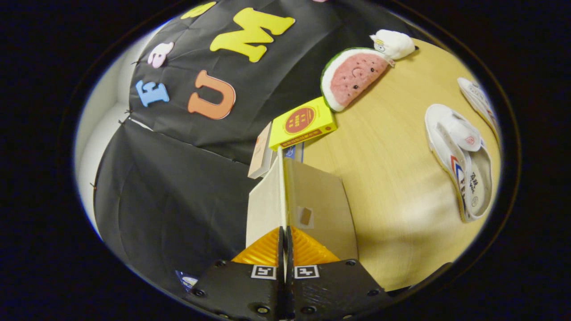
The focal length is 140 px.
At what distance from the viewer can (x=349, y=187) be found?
1.043ft

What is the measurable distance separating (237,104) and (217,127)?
232 millimetres

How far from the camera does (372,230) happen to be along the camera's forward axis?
21.7 centimetres

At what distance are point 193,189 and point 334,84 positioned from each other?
103.1cm

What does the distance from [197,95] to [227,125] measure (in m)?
0.310

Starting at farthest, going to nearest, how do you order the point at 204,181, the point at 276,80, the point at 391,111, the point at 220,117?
1. the point at 204,181
2. the point at 220,117
3. the point at 276,80
4. the point at 391,111

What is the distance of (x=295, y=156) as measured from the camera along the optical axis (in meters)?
0.538

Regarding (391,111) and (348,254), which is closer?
(348,254)

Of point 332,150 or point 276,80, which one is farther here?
point 276,80

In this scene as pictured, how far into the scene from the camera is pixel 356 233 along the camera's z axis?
0.801ft

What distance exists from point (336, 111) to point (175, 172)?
104.5 centimetres

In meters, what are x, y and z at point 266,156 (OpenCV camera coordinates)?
(-0.094, -0.030, 0.580)

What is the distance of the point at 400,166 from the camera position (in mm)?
223

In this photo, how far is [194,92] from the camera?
61.3 centimetres

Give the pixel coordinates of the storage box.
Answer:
[308, 195]

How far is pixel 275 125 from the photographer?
0.581m

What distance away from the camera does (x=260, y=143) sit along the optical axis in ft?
2.316

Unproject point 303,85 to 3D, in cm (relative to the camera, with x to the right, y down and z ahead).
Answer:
(6.6, -44.2, 61.7)
